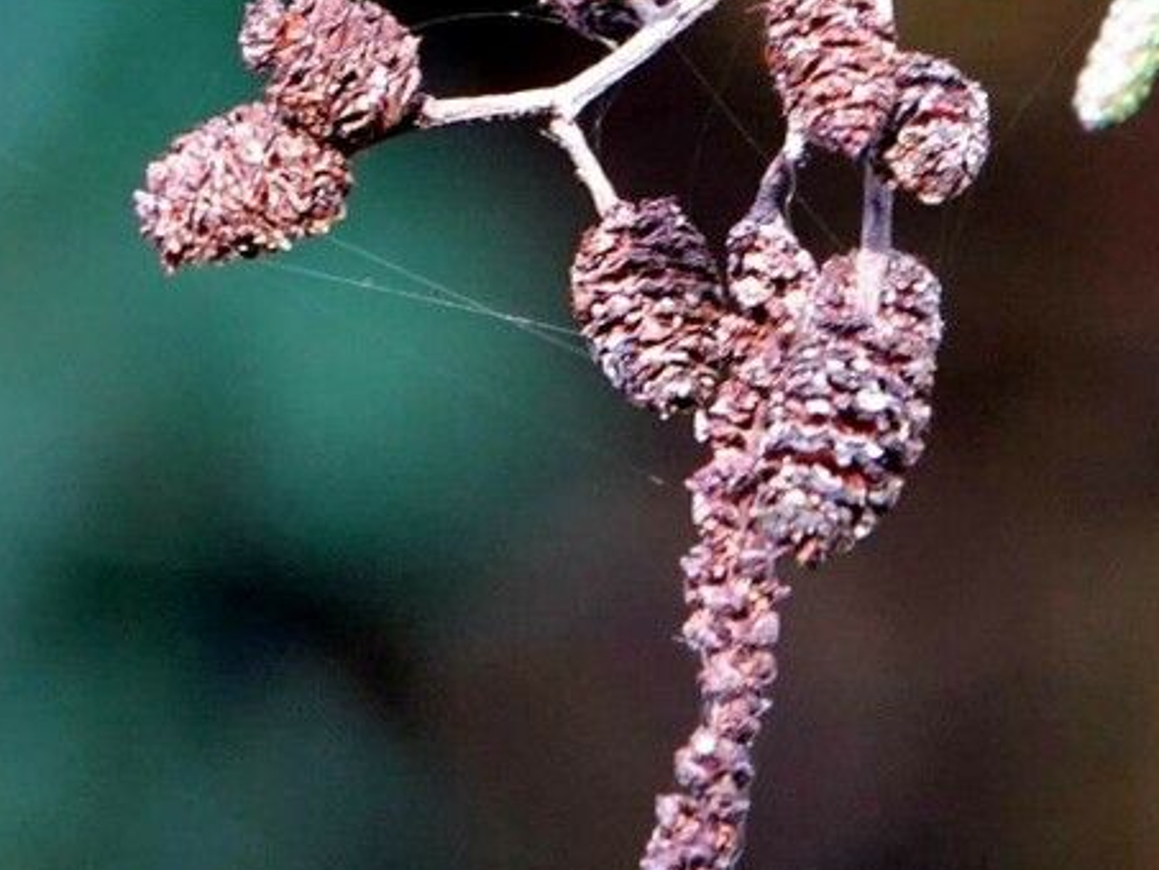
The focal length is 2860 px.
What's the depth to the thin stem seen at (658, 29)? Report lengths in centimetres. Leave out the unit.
16.9
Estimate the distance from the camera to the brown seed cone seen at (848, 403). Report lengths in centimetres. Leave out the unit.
16.4
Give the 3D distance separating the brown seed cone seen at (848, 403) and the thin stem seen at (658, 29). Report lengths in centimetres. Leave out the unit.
2.5
